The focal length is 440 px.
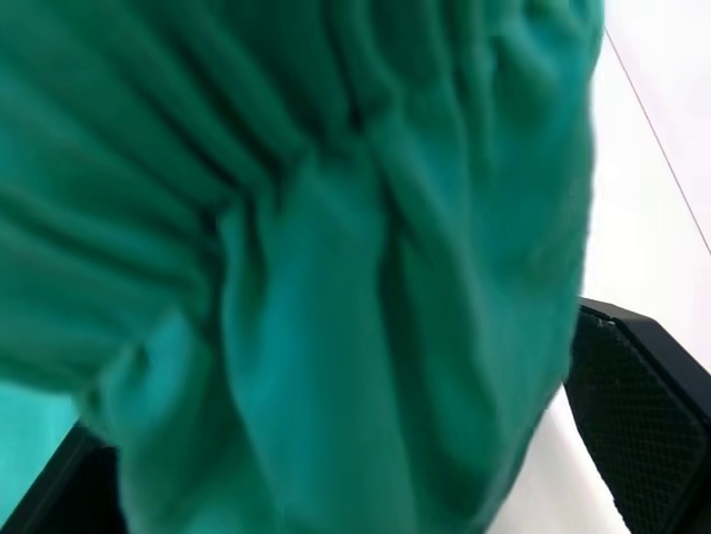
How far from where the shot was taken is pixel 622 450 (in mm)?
69

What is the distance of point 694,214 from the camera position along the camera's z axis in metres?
0.181

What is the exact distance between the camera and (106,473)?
6.7 centimetres

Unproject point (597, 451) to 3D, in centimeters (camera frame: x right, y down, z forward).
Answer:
(4.3, 3.2, 7.6)

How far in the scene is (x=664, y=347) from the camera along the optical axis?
73 millimetres

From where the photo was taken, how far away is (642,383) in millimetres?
66

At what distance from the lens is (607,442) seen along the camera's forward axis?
0.072 m

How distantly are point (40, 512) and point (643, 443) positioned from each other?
8.8 centimetres

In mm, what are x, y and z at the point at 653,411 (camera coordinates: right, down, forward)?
(45, 21, 64)

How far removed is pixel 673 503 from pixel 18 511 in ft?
0.314

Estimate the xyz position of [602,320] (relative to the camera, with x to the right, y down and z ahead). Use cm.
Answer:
(4.3, 0.9, 7.5)

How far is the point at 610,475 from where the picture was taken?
0.237 feet

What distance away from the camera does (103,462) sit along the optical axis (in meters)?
0.068

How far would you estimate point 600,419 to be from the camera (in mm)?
73
